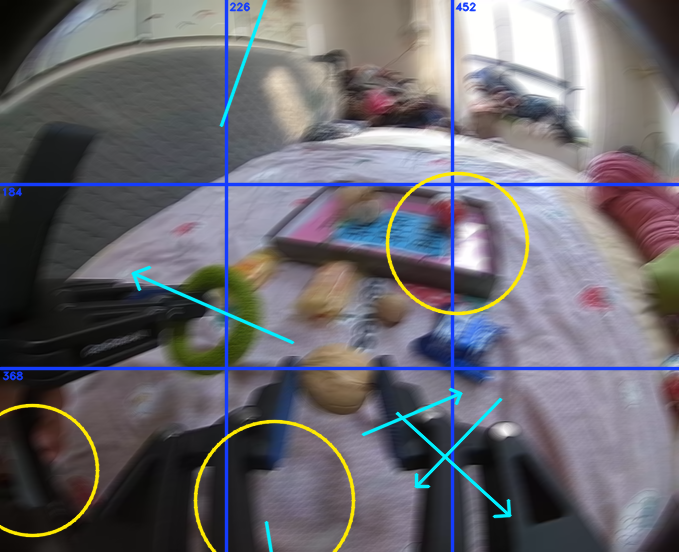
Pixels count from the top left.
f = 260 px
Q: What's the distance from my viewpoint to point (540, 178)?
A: ~24.0 inches.
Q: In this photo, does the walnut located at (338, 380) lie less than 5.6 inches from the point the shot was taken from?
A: Yes.
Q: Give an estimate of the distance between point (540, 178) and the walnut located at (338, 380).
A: ~37.7 inches.
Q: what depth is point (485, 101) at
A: ~65.9 inches.
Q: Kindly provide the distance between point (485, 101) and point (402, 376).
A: ~110.6 inches.
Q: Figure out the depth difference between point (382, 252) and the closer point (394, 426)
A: ~10.7 inches.
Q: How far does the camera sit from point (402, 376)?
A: ~7.7 inches.
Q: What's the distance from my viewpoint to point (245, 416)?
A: ~2.8 inches.
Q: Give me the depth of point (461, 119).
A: ~68.4 inches.
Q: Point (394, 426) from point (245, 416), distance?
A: ~1.8 inches.
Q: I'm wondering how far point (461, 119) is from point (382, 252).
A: ~91.2 inches.
